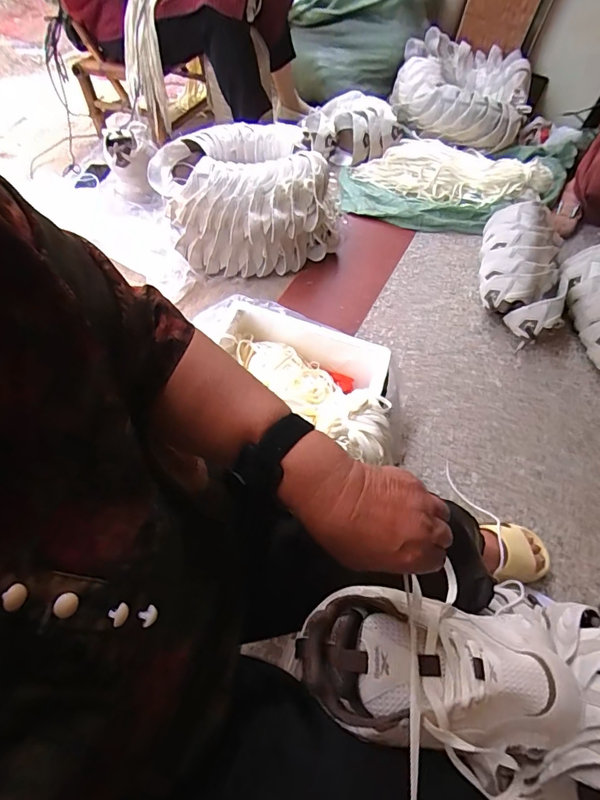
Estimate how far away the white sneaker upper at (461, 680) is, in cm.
37.6
